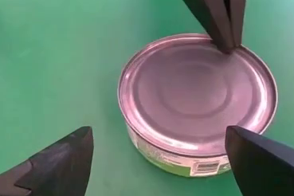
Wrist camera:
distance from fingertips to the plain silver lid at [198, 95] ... 3.7 cm.
